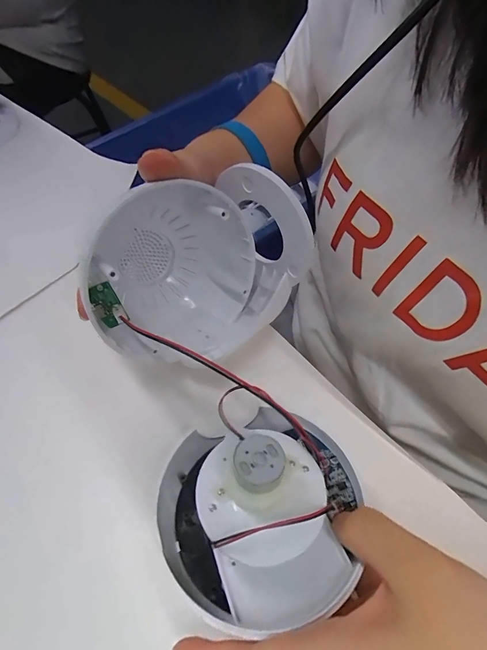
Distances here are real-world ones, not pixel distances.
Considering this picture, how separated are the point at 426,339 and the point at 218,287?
0.140 meters

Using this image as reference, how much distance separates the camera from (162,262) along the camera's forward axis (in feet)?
0.827

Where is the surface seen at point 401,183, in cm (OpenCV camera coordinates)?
(8.8, -7.8, 19.5)

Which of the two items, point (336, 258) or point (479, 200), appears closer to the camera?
point (479, 200)

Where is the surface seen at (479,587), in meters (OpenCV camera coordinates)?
(0.087, 0.097, 0.130)

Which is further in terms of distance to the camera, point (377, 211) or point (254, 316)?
point (254, 316)

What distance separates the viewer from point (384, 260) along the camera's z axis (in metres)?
0.213

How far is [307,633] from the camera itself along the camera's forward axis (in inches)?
5.52

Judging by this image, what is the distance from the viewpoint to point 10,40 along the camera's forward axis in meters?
0.812

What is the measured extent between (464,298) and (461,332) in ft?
0.062

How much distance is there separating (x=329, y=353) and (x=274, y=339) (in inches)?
4.18

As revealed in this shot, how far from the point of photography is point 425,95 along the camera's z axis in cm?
17.4

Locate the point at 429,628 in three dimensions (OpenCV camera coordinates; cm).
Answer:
(6.5, 10.5, 12.3)

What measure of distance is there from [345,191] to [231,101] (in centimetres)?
69.4

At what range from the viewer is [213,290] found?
0.846 ft

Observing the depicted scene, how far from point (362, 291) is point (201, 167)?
0.444ft

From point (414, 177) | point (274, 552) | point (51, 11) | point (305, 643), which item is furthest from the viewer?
point (51, 11)

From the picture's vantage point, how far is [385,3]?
0.578 feet

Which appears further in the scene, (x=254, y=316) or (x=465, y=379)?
(x=254, y=316)

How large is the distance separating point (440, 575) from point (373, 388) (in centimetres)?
13.9

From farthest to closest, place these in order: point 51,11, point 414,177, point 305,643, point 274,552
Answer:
point 51,11, point 414,177, point 274,552, point 305,643

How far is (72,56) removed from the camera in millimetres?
924

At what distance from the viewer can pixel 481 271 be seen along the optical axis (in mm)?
182
